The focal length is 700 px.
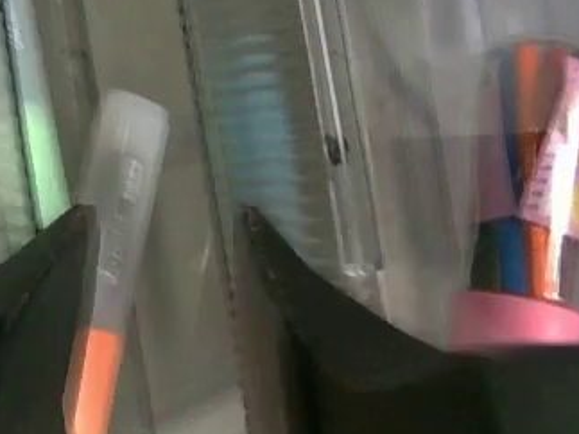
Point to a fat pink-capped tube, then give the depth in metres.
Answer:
(535, 189), 0.246 metres

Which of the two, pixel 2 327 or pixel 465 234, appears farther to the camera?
pixel 465 234

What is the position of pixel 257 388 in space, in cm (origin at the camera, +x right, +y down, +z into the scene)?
(-0.5, 2.5, 10.8)

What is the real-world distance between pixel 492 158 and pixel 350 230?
0.342 feet

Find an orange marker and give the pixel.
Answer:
(104, 296)

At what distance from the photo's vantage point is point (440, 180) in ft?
0.854

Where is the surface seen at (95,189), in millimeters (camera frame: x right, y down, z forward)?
(-61, -9, 216)

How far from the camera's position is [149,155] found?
0.722 feet

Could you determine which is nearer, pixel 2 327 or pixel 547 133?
pixel 2 327

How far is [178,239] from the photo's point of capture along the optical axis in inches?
8.91

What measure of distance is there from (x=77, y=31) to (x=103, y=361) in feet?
0.352

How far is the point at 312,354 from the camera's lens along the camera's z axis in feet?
0.252

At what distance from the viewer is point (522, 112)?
0.253 metres

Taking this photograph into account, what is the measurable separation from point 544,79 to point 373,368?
0.207 metres

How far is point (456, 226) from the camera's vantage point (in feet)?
0.850

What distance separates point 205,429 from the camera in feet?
0.768

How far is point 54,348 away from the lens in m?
0.108

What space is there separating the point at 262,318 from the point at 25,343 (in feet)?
0.104

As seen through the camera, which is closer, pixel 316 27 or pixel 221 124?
pixel 316 27
